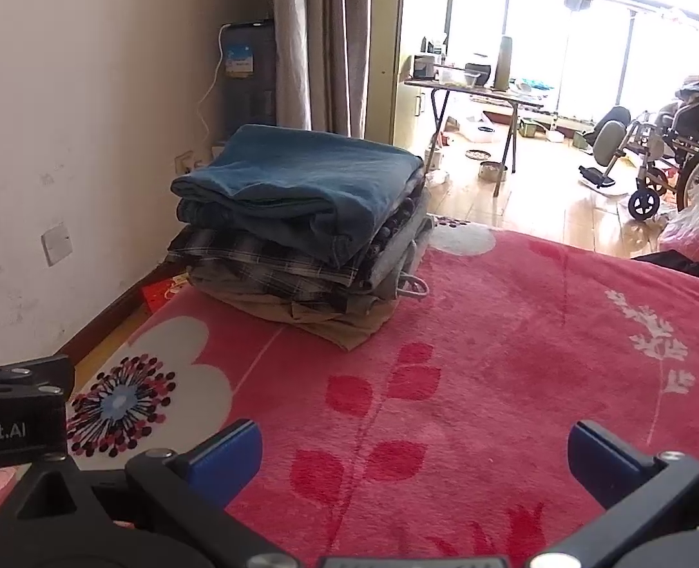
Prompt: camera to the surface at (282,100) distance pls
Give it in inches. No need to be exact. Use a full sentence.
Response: Seen from the camera, the surface at (282,100) lies at a depth of 86 in.

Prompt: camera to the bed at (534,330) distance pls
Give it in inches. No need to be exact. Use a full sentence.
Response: Seen from the camera, the bed at (534,330) lies at a depth of 22 in.

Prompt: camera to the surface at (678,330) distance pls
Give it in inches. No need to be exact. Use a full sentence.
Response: Seen from the camera, the surface at (678,330) lies at a depth of 22 in.

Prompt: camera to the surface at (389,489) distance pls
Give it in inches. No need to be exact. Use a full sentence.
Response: Seen from the camera, the surface at (389,489) lies at a depth of 15 in.

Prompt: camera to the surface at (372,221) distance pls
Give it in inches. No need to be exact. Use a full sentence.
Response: Seen from the camera, the surface at (372,221) lies at a depth of 18 in.

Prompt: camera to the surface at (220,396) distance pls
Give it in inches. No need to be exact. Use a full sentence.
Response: Seen from the camera, the surface at (220,396) lies at a depth of 19 in.

